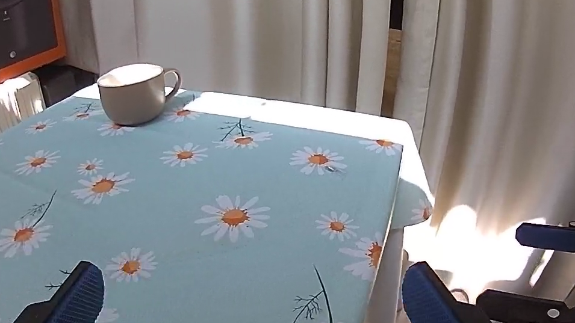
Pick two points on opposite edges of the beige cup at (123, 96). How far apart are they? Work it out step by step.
Actual span ~ 9.5 cm
Edges: (100, 101), (165, 88)
Span in the image = sqrt((165 - 100)**2 + (101 - 88)**2) = 66 px
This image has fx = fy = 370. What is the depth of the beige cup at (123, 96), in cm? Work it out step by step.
Distance from the camera = focal length * actual span / span in the image = 370 * 9.5 / 66 = 53.3 cm
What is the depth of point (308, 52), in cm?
81.5
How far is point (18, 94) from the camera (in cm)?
98.1
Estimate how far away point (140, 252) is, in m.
0.298
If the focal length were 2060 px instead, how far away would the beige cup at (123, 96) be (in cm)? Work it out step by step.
Distance from the camera = focal length * actual span / span in the image = 2060 * 9.5 / 66 = 296.5 cm
